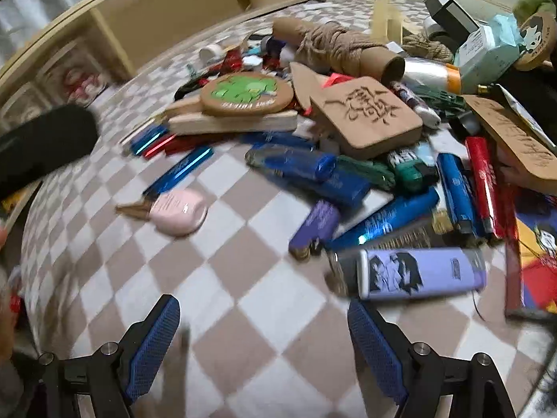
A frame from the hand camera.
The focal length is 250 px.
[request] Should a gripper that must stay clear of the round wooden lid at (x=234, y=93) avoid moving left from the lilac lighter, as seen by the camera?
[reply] Yes.
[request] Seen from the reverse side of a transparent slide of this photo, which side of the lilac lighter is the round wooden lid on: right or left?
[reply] Right.
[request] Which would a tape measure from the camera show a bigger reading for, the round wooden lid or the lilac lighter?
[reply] The round wooden lid.
